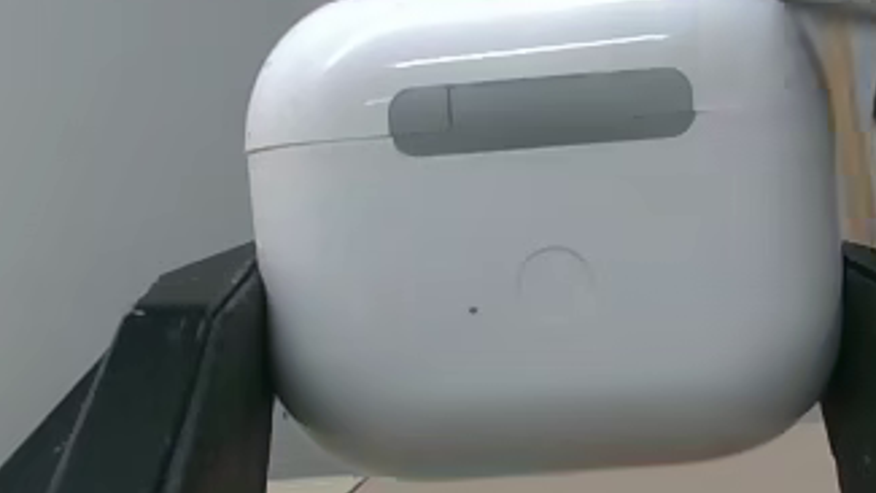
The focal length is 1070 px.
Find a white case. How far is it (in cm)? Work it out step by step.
Position in the image: (551, 219)
Endpoints: (256, 245), (834, 200)
Size in the image = sqrt((834 - 256)^2 + (245 - 200)^2) = 580 px
True size: about 4.7 cm
Depth = focal length * true size / size in the image = 1070 * 4.7 / 580 = 8.7 cm
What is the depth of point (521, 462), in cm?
8.8
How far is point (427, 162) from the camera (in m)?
0.086
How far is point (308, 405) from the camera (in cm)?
9.0
